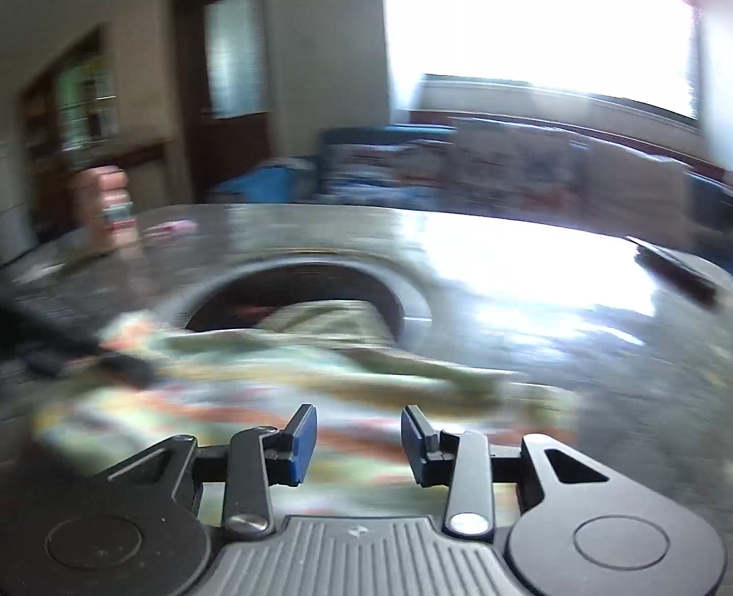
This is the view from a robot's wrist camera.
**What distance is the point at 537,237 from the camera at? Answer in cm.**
49.3 centimeters

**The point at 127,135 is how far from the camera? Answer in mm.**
2502 millimeters

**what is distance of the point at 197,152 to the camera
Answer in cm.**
253.8 centimeters

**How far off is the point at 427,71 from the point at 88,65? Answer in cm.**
318.5 centimeters

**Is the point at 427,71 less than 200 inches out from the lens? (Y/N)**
Y

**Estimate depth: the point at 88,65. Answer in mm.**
2367 millimeters

